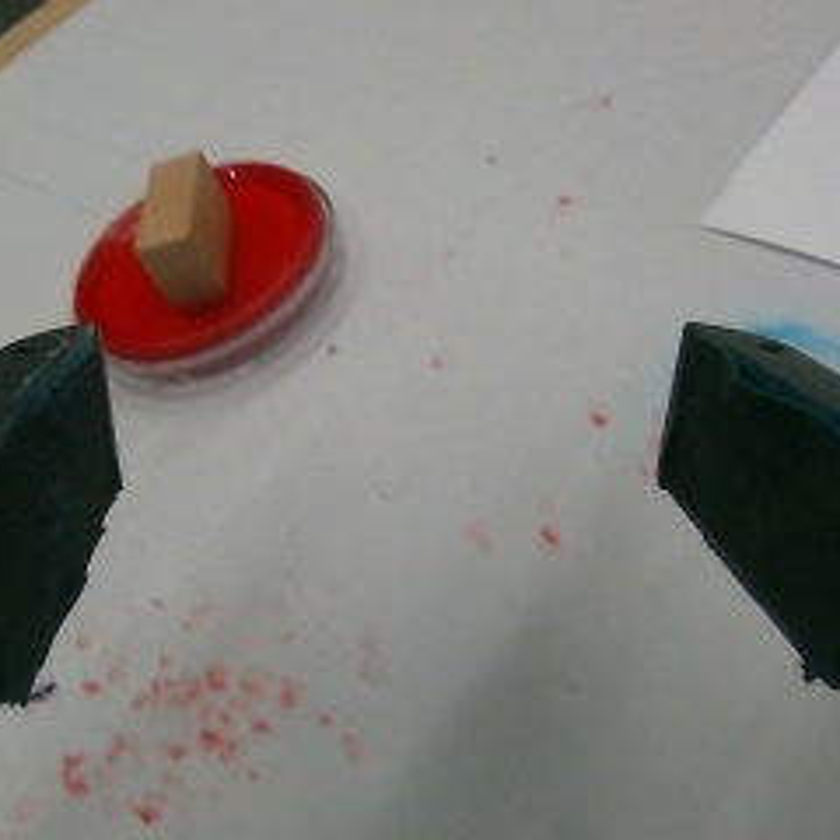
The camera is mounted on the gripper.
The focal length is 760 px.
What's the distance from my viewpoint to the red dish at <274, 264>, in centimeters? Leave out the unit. 19.8
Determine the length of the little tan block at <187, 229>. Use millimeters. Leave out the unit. 39
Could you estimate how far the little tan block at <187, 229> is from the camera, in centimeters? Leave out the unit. 17.8
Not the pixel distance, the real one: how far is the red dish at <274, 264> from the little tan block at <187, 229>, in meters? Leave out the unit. 0.028
